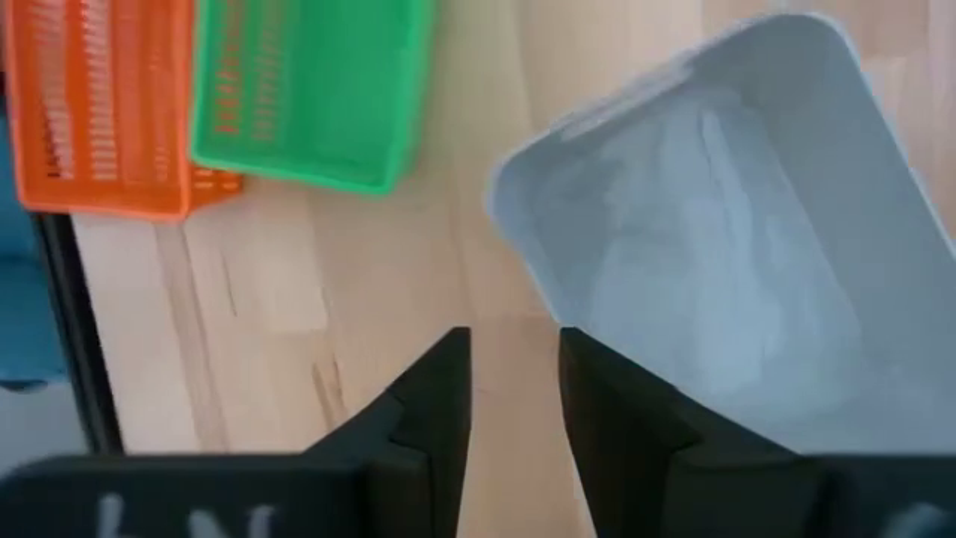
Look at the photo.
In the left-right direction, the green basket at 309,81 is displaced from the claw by one hundred ten millimetres to the left.
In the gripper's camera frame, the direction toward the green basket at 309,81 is up.
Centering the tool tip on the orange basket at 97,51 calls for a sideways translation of two hundred forty-five millimetres to the left.
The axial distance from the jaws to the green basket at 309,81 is two hundred ten millimetres.
